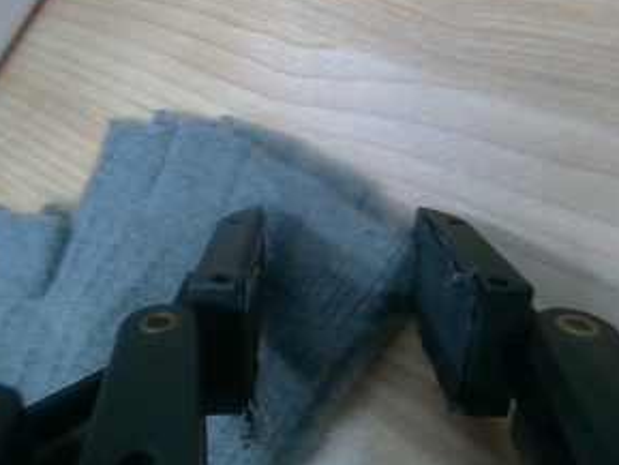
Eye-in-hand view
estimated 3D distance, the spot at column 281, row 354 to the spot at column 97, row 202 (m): 0.071
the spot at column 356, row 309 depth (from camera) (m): 0.092
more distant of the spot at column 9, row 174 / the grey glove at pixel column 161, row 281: spot at column 9, row 174
